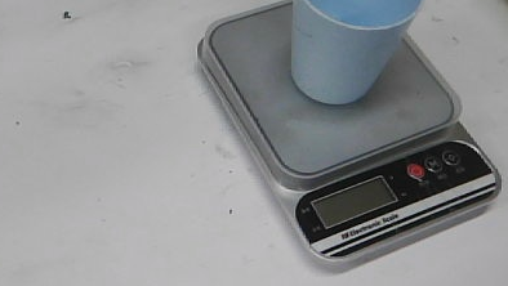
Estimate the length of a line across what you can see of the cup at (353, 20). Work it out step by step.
Real span: about 6.6 cm
Edges: (293, 18), (409, 23)
Span in pixels = sqrt((409 - 293)^2 + (23 - 18)^2) = 116 px
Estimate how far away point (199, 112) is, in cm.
46.1
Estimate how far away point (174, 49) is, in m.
0.491
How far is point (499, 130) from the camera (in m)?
0.472
